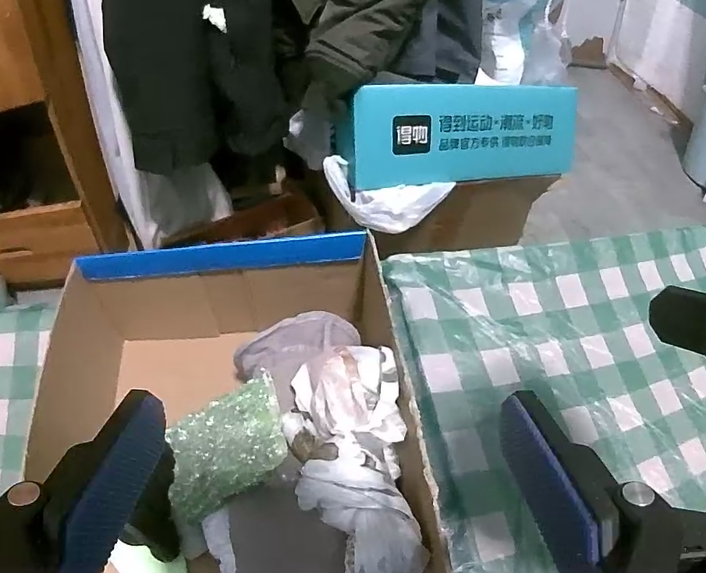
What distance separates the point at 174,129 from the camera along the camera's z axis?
55.0cm

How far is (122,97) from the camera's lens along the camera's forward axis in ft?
1.763

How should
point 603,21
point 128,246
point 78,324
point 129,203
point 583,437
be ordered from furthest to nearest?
point 603,21 → point 128,246 → point 129,203 → point 583,437 → point 78,324

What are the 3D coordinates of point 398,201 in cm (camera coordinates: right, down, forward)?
(5.9, -11.0, 61.3)

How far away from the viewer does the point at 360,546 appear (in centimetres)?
20.7

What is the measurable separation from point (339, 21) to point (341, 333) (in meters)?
0.400

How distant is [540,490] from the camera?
8.8 cm

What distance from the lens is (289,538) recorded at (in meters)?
0.241

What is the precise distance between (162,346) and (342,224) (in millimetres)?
429

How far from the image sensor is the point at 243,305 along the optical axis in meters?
0.376

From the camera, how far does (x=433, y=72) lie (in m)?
0.592

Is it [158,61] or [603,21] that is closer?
[158,61]

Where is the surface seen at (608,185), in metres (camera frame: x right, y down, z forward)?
(0.717, -0.271, 1.180)

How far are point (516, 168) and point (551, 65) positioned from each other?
0.581ft

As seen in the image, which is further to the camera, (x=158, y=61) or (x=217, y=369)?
(x=158, y=61)

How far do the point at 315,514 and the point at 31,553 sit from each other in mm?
210

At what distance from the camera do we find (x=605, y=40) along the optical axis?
1.620 m

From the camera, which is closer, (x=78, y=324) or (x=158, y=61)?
(x=78, y=324)

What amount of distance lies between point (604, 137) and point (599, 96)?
0.319m

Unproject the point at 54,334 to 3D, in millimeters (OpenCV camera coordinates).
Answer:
(-200, 34, 276)

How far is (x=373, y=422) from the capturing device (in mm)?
256

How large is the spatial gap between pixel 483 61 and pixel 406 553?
0.617 metres

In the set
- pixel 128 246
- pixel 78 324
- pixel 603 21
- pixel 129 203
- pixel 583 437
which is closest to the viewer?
pixel 78 324
